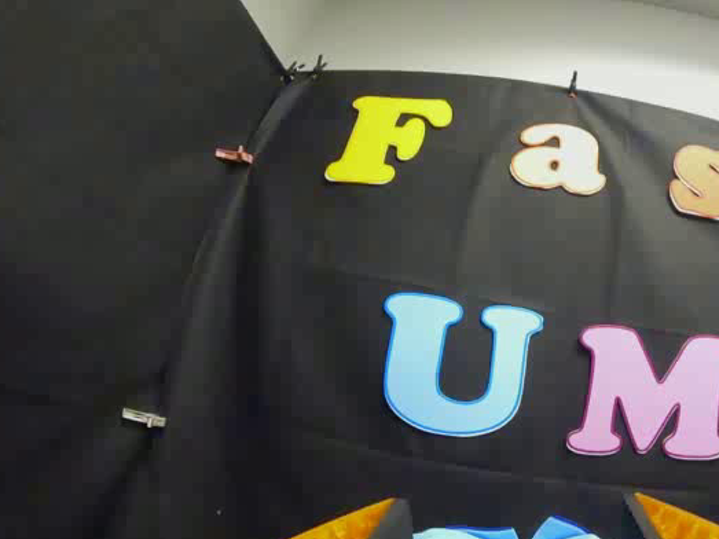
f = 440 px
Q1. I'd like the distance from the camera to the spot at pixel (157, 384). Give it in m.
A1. 0.897 metres

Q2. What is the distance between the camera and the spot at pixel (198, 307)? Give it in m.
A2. 0.995 metres

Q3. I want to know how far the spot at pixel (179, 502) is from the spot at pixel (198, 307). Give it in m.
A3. 0.540 metres

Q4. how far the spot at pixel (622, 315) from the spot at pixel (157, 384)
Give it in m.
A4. 1.056 metres

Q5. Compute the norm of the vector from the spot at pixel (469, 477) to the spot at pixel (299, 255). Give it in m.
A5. 0.690 metres

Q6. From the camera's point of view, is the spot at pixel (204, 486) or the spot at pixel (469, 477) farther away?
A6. the spot at pixel (204, 486)

